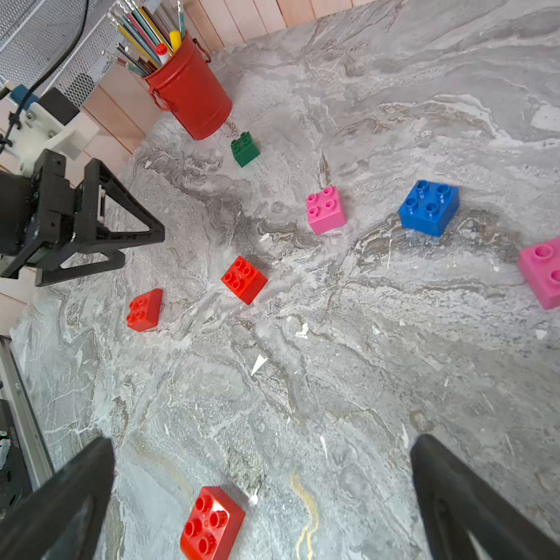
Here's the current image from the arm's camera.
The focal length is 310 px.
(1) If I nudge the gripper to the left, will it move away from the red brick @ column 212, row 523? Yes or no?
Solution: No
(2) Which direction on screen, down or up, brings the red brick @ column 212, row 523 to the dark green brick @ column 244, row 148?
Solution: Up
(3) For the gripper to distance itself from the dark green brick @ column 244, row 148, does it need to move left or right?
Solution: Right
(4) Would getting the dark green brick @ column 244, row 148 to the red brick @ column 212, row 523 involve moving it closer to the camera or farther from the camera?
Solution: Closer
